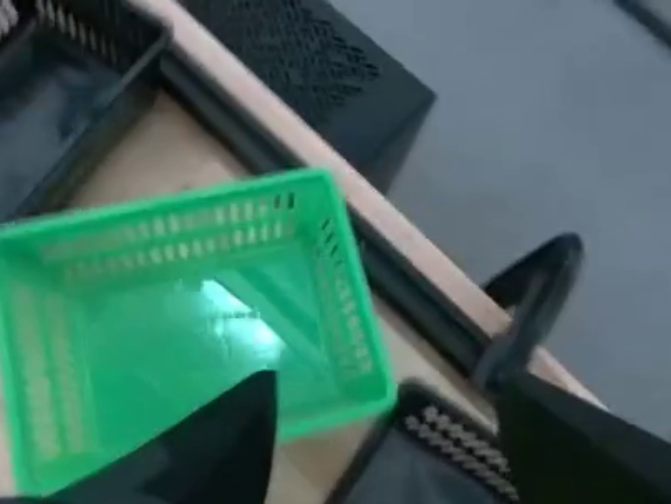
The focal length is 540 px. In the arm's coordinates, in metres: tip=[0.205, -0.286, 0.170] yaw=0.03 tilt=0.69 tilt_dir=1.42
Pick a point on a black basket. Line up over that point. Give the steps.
Black basket: pixel (433, 496)
Going straight down, the gripper lands at: (313, 444)
Error right in the picture ≈ 0.061 m
Error up in the picture ≈ -0.026 m
Picture right, in the arm's axes = (cos(yaw), sin(yaw)) = (cos(0.03), sin(0.03)) = (1.000, 0.030)
Picture up, in the arm's axes = (-sin(yaw), cos(yaw)) = (-0.030, 1.000)
Move = error right * picture right + error up * picture up = 0.061 * (1.000, 0.030) + (-0.026) * (-0.030, 1.000) = (0.062, -0.024) m
New position = tip + move = (0.205, -0.286) + (0.062, -0.024) = (0.267, -0.310) m
Distance to move = sqrt(0.062^2 + (-0.024)^2) = 0.066 m
Already lined up (within 0.02 m)? 0.066 >= 0.02, so no
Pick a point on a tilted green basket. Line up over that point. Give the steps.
Tilted green basket: pixel (184, 315)
Going straight down, the gripper lands at: (313, 444)
Error right in the picture ≈ -0.069 m
Error up in the picture ≈ 0.063 m
Picture right, in the arm's axes = (cos(yaw), sin(yaw)) = (cos(0.03), sin(0.03)) = (1.000, 0.030)
Picture up, in the arm's axes = (-sin(yaw), cos(yaw)) = (-0.030, 1.000)
Move = error right * picture right + error up * picture up = -0.069 * (1.000, 0.030) + 0.063 * (-0.030, 1.000) = (-0.071, 0.061) m
New position = tip + move = (0.205, -0.286) + (-0.071, 0.061) = (0.134, -0.225) m
Distance to move = sqrt((-0.071)^2 + 0.061^2) = 0.094 m
Already lined up (within 0.02 m)? 0.094 >= 0.02, so no
